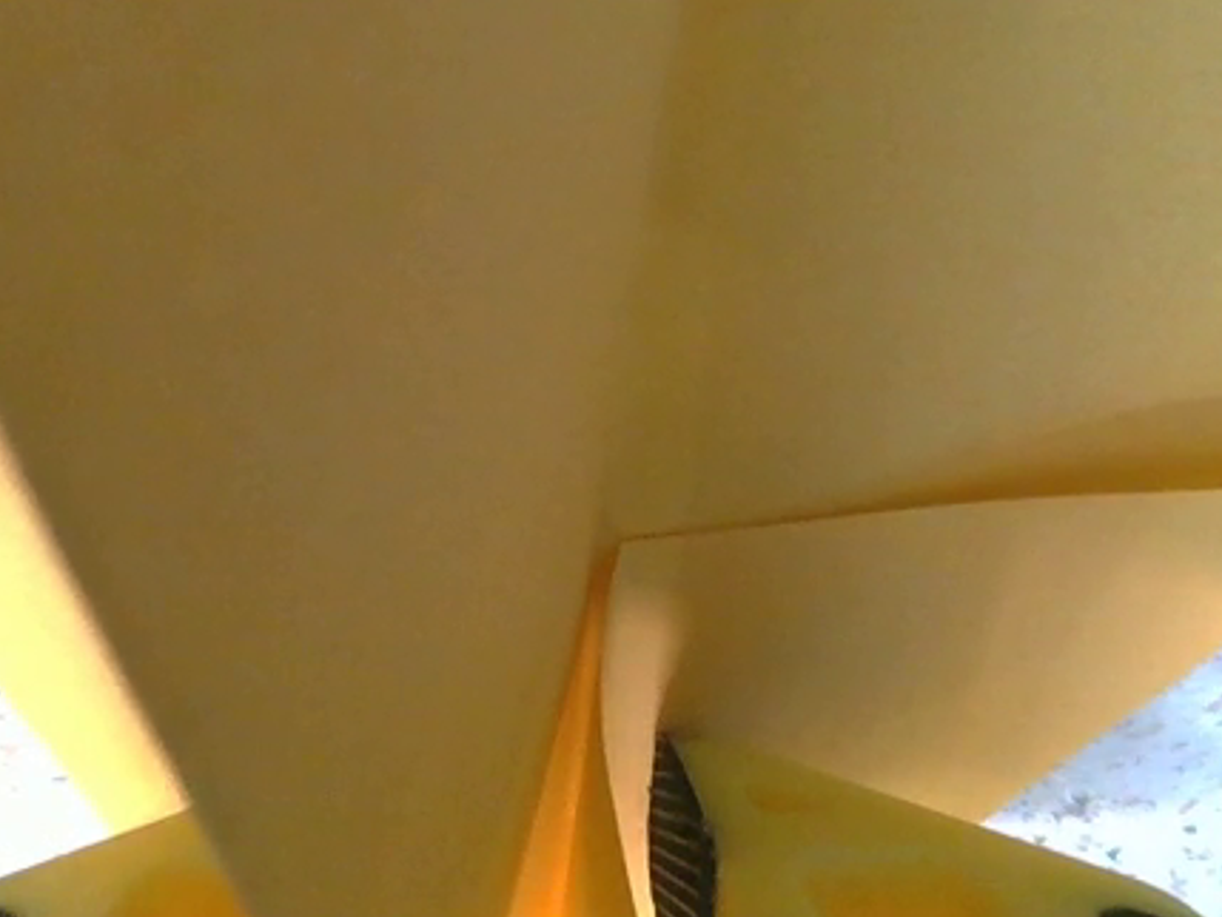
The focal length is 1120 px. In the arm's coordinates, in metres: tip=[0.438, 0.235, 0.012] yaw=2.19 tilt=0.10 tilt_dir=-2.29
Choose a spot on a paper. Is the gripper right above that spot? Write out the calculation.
Paper: pixel (824, 146)
Where the gripper would land: (550, 792)
Error right in the image ~ 0.018 m
Error up in the image ~ 0.053 m
Image right, in the arm's axes = (cos(yaw), sin(yaw)) = (cos(2.19), sin(2.19)) = (-0.580, 0.814)
Image up, in the arm's axes = (-sin(yaw), cos(yaw)) = (-0.814, -0.580)
Move = error right * image right + error up * image up = 0.018 * (-0.580, 0.814) + 0.053 * (-0.814, -0.580) = (-0.054, -0.016) m
Goal = tip + move = (0.438, 0.235) + (-0.054, -0.016) = (0.384, 0.219) m
Distance to move = sqrt((-0.054)**2 + (-0.016)**2) = 0.056 m
Lined up (within 0.02 m)? 0.056 >= 0.02, so no
